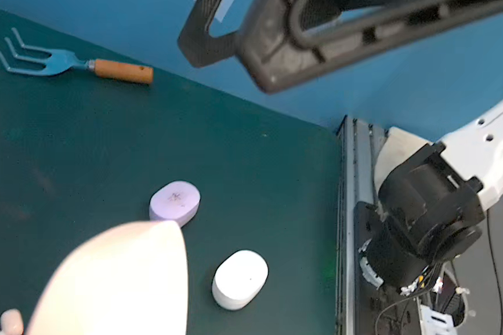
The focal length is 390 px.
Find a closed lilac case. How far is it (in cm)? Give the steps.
Location: (175, 201)
Edges: (152, 197), (198, 207)
Span in the image = √((198 - 152)² + (207 - 197)²) = 47 px
Physical span ≈ 4.9 cm
Depth = focal length × physical span / span in the image = 390 × 4.9 / 47 = 40.7 cm
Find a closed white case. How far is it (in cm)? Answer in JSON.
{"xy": [239, 280], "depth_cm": 36.9}
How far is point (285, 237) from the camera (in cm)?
45.7
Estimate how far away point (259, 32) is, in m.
0.090
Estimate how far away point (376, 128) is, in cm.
68.7
